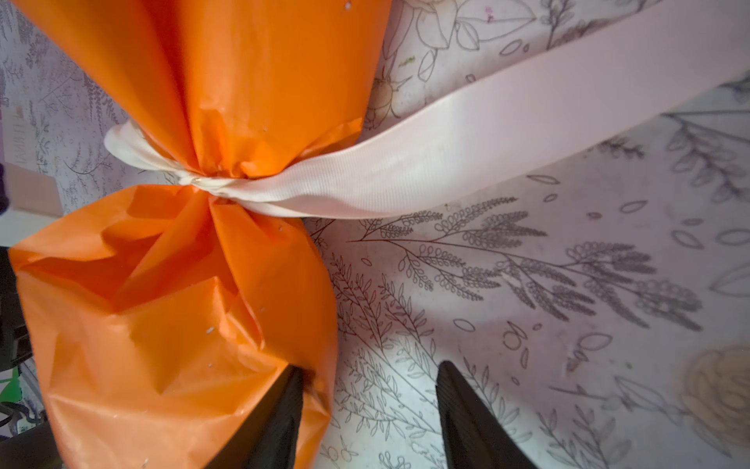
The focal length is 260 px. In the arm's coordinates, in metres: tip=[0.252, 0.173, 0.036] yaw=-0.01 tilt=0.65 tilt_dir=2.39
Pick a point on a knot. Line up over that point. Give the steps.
Knot: at (211, 185)
Spot straight below the gripper: (396, 347)
Gap right in the image ≈ -0.058 m
Gap up in the image ≈ 0.065 m
Image right, in the arm's axes = (cos(yaw), sin(yaw)) = (cos(-0.01), sin(-0.01)) = (1.000, -0.010)
Image up, in the arm's axes = (-sin(yaw), cos(yaw)) = (0.010, 1.000)
Move = gap right × image right + gap up × image up = -0.058 × (1.000, -0.010) + 0.065 × (0.010, 1.000) = (-0.057, 0.066) m
Target = tip + move = (0.252, 0.173) + (-0.057, 0.066) = (0.195, 0.239) m
Distance to move = √((-0.057)² + 0.066²) = 0.087 m
Already lined up (within 0.02 m)? 0.087 ≥ 0.02, so no
